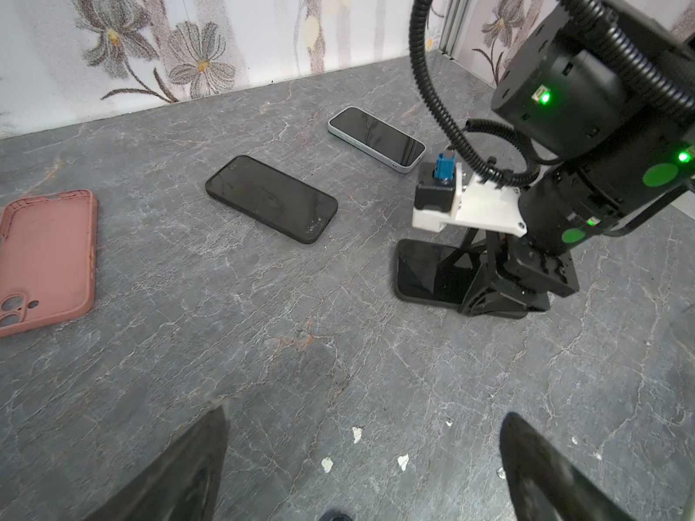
end effector tip to the black phone case at (309, 239) distance - 25 cm
the salmon-pink phone case at (38, 285) depth along approach from the gripper tips - 17 cm
the salmon-pink phone case at (38, 285) lateral offset from the jaws - left: 29 cm
